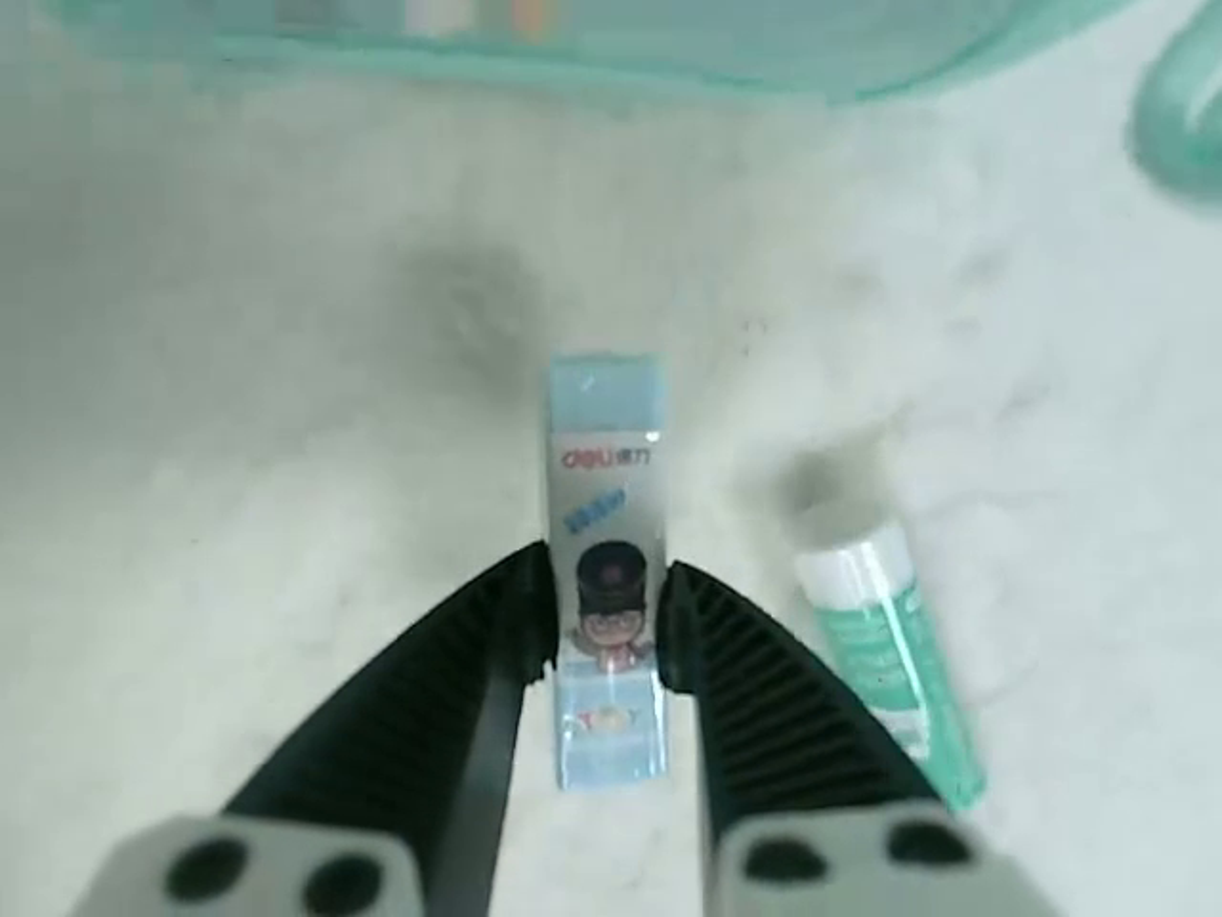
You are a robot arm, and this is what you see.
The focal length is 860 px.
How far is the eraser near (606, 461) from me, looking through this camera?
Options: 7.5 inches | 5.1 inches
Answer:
5.1 inches
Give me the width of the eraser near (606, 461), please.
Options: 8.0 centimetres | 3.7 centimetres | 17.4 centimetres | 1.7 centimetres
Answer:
1.7 centimetres
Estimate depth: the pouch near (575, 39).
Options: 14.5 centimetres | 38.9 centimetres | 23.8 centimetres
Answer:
14.5 centimetres
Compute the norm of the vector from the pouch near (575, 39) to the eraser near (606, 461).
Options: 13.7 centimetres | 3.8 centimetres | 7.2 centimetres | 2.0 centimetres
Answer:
7.2 centimetres
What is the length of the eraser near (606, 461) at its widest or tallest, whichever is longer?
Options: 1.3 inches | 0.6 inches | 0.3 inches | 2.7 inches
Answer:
2.7 inches
